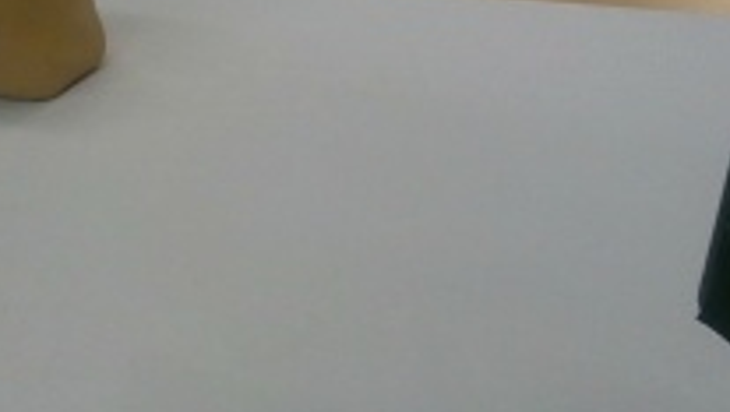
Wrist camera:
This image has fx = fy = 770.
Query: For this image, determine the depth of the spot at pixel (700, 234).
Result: Roughly 10.1 inches
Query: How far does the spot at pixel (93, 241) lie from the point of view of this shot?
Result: Roughly 10.4 inches
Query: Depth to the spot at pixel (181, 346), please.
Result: Roughly 8.7 inches
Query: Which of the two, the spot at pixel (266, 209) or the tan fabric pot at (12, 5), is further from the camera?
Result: The tan fabric pot at (12, 5)
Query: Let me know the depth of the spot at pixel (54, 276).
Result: Roughly 9.7 inches
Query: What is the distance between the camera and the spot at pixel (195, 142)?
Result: Roughly 12.5 inches
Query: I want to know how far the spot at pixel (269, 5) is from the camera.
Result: Roughly 17.7 inches
